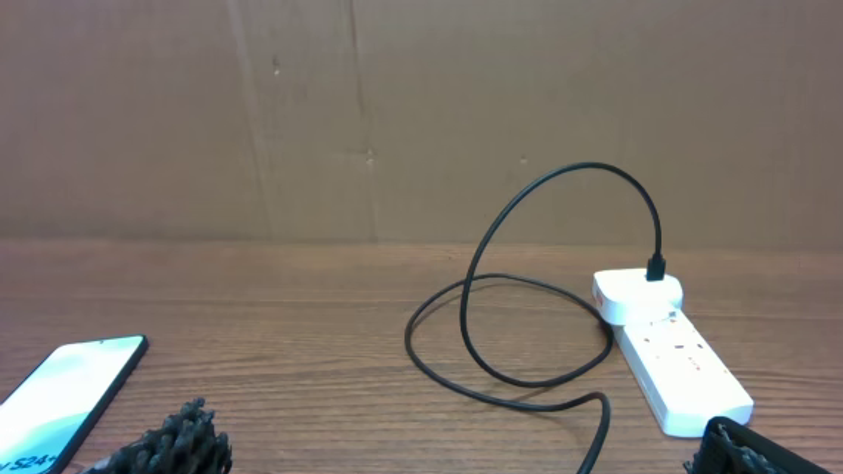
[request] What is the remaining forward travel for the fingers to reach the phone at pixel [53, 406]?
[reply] 0.205 meters
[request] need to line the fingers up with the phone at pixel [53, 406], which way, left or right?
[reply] left
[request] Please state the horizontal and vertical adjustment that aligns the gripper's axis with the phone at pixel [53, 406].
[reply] left: 0.311 meters, down: 0.174 meters
